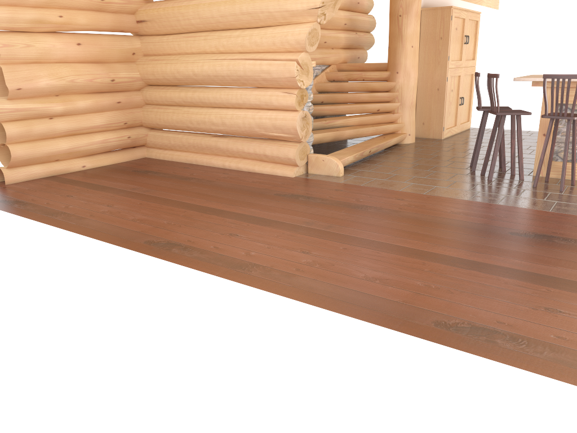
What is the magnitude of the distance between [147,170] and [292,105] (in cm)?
246

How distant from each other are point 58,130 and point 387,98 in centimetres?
555

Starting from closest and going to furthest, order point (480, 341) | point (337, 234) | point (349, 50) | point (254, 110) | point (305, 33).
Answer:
point (480, 341) < point (337, 234) < point (305, 33) < point (254, 110) < point (349, 50)

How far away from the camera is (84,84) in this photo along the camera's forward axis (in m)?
7.33

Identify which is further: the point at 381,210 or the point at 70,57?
the point at 70,57

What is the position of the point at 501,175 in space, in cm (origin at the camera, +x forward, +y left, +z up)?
(671, -286, 56)

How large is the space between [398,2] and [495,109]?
3.45m

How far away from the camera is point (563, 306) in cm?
318

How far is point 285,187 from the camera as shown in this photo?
630cm

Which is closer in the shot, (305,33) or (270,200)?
(270,200)

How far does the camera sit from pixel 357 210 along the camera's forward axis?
5274mm

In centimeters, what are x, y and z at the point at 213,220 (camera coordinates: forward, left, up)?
(506, 76, -4)

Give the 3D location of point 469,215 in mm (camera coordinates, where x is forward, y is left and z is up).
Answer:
(5028, -1823, 9)

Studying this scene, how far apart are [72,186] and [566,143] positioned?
241 inches

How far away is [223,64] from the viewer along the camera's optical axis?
6.99m

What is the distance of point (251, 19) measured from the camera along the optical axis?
673 centimetres

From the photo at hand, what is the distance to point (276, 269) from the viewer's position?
3.83 metres

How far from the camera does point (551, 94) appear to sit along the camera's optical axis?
567 centimetres

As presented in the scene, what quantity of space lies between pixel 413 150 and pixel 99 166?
17.1 ft

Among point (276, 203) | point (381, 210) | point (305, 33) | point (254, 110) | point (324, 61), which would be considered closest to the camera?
point (381, 210)

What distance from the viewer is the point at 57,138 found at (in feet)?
23.8

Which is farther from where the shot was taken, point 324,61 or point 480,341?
point 324,61

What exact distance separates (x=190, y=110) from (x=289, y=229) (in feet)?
12.5
